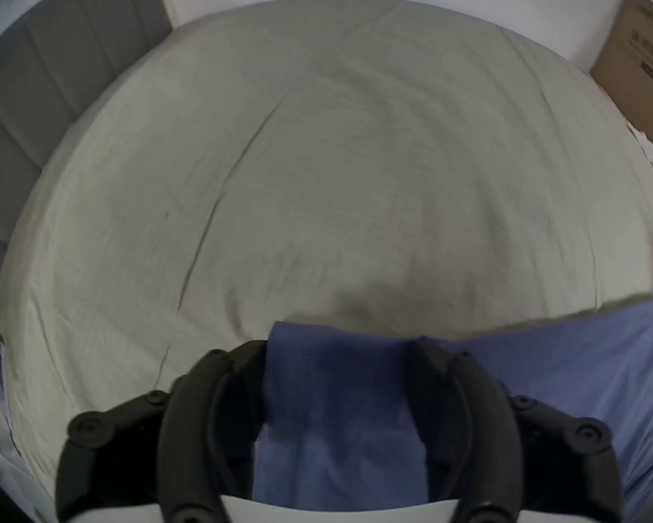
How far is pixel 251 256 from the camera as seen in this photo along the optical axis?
0.401ft

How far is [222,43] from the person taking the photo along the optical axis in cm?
24.7

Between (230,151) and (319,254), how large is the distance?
4.03 inches

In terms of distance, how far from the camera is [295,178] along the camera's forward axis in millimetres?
137

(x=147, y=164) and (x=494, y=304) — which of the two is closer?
(x=494, y=304)

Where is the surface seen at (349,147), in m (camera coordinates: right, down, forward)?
(0.014, -0.073, 0.143)

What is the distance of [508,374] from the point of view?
101 mm

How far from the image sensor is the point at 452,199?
126mm

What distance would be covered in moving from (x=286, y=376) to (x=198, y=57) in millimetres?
407

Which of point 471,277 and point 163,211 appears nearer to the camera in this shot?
point 471,277

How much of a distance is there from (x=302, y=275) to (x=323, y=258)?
0.043 feet

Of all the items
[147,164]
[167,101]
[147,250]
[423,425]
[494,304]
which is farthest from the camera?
[167,101]

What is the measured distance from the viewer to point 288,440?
0.093m

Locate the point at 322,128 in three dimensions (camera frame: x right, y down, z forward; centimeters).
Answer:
(-0.4, -9.3, 15.2)

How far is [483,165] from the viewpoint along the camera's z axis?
135 millimetres

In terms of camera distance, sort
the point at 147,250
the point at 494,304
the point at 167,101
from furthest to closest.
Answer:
the point at 167,101
the point at 147,250
the point at 494,304

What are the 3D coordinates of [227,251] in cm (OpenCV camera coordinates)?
(-5.3, -0.5, 12.4)

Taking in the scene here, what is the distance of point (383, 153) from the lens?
0.461 ft

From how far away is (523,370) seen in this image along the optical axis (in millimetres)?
100

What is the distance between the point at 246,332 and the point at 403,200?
0.355ft

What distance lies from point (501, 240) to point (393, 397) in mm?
104

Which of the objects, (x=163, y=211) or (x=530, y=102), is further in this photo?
(x=530, y=102)

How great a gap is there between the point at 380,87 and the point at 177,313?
22.5cm
